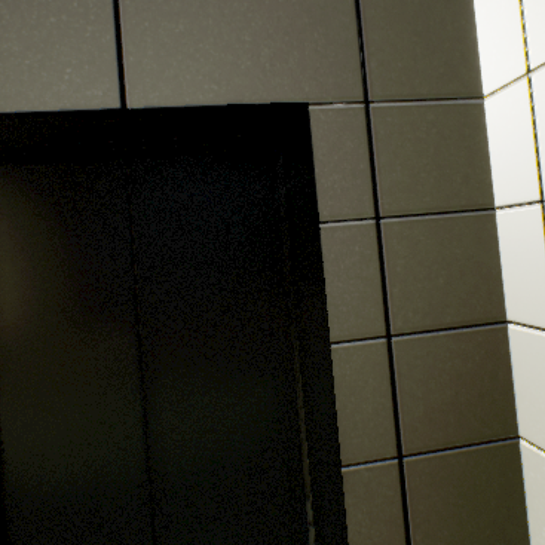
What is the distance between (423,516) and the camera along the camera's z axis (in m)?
2.08

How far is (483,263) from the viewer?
6.79 feet

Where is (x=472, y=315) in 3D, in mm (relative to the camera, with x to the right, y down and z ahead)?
(878, 179, 2073)

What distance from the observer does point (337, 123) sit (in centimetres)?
196

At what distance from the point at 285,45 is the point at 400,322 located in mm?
1267

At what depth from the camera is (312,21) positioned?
192cm

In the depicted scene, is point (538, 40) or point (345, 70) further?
point (345, 70)

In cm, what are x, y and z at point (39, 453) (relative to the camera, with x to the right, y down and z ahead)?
(-91, 70, 197)

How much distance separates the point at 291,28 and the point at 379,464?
1.85 meters

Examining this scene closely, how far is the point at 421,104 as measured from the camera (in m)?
2.00

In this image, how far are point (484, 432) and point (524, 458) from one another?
0.20 m

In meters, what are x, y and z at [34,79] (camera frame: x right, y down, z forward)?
(-0.91, -0.75, 1.79)

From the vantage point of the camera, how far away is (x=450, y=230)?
2.04 m

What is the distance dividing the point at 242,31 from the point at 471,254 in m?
1.37

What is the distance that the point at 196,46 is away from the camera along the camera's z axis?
6.12ft

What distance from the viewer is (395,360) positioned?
2.03 meters

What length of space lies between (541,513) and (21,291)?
7.56ft

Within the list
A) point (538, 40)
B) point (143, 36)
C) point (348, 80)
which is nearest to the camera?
point (538, 40)

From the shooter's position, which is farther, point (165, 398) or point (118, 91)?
point (165, 398)

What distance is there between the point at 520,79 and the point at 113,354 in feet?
6.46

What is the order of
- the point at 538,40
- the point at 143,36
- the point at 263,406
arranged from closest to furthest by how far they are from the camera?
the point at 538,40
the point at 143,36
the point at 263,406

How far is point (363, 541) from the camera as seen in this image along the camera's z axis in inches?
80.4

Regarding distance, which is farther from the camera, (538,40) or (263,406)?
(263,406)
